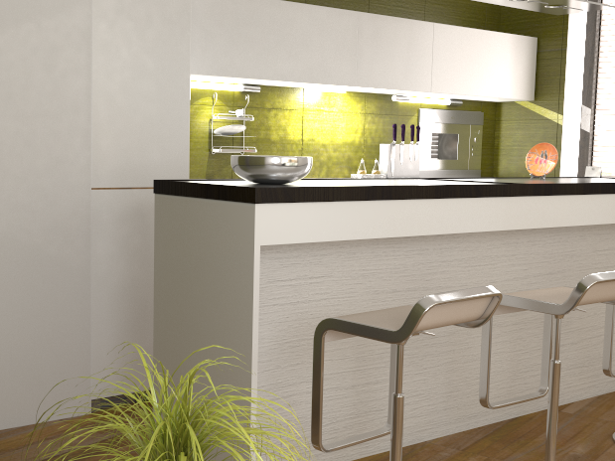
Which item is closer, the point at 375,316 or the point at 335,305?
the point at 375,316

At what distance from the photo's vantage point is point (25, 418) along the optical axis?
153 inches

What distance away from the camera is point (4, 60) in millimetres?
3674

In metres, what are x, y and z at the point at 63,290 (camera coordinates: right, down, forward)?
(-1.11, 0.27, 3.94)

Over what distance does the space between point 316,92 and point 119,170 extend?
1740 millimetres

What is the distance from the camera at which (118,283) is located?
13.5ft

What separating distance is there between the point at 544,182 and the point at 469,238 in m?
0.56

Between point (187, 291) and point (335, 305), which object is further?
point (335, 305)

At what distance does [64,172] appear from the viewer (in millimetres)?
3896

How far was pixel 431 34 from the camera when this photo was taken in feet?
18.3

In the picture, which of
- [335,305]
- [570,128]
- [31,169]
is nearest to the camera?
[335,305]

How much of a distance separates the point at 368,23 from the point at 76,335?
252cm

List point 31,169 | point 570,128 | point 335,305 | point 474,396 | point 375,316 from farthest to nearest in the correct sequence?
1. point 570,128
2. point 474,396
3. point 31,169
4. point 335,305
5. point 375,316

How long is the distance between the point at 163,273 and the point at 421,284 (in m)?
1.12

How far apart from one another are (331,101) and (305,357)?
2.48 meters

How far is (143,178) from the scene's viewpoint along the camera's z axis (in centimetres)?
417

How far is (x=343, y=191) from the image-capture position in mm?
3170

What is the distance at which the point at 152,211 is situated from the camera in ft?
13.8

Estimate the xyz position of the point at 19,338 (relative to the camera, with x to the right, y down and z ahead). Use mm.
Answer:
(-1278, 479, 3823)

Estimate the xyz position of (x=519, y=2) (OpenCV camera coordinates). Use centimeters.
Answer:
(101, -110, 435)

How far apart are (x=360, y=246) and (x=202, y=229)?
700mm

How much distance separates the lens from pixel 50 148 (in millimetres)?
3844

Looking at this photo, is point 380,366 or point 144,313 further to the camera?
point 144,313
